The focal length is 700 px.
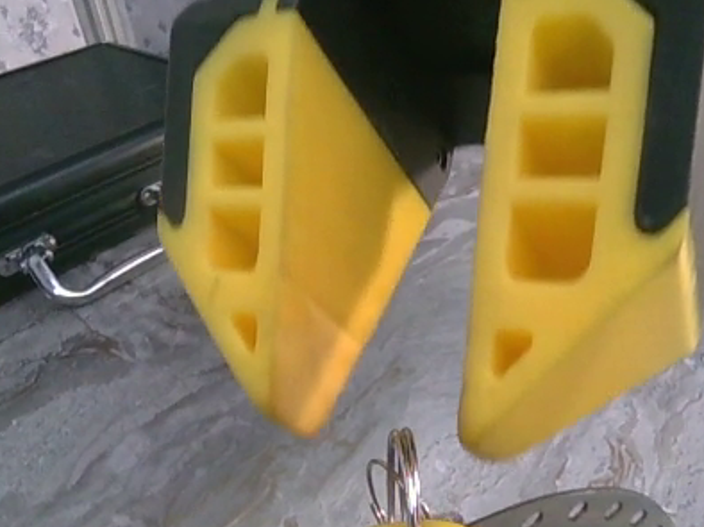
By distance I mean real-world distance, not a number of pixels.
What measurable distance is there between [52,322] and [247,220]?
0.331 m

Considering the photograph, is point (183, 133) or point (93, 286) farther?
point (93, 286)

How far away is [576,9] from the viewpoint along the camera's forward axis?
87 mm

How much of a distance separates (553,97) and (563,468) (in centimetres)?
23.2

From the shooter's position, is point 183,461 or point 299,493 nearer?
point 299,493

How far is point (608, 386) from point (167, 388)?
290 mm

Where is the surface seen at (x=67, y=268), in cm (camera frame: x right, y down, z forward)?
(-17.3, 0.4, 43.9)

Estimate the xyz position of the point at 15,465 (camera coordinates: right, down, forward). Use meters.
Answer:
(-0.150, 0.090, 0.317)

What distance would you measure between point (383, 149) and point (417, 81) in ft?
0.070

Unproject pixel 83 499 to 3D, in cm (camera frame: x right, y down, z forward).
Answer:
(-11.3, 9.9, 29.6)

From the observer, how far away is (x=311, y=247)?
11.0 cm

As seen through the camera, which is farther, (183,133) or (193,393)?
(193,393)

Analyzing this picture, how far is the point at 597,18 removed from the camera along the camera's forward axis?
8.5 centimetres

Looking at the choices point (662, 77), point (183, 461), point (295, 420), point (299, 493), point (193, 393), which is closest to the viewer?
point (662, 77)

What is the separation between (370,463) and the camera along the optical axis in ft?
0.890

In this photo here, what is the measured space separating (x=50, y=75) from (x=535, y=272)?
54.3 cm

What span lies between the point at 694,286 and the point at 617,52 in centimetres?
3.0

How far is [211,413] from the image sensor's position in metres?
0.331

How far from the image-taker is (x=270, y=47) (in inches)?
4.26

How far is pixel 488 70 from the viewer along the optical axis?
137 mm

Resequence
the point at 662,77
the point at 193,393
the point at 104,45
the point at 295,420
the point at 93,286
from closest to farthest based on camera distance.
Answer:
the point at 662,77
the point at 295,420
the point at 193,393
the point at 93,286
the point at 104,45

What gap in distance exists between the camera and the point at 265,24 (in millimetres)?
110

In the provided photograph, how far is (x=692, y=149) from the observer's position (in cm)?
7.8
